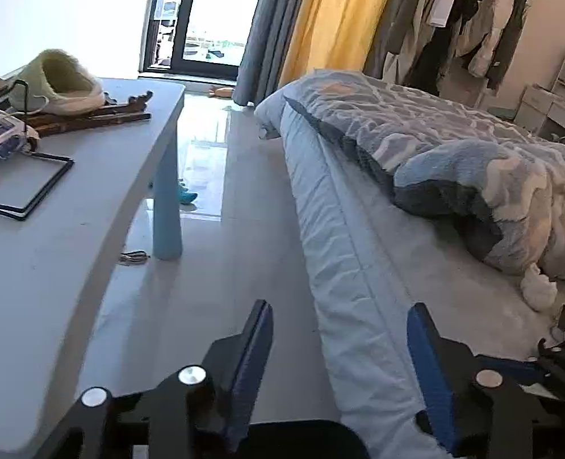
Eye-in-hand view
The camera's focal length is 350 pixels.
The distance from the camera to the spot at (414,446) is 28.8 centimetres.
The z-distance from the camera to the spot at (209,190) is 122.3 centimetres.
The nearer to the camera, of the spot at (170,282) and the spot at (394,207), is the spot at (394,207).
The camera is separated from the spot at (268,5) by 156.3 centimetres.
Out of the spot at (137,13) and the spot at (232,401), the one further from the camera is the spot at (137,13).
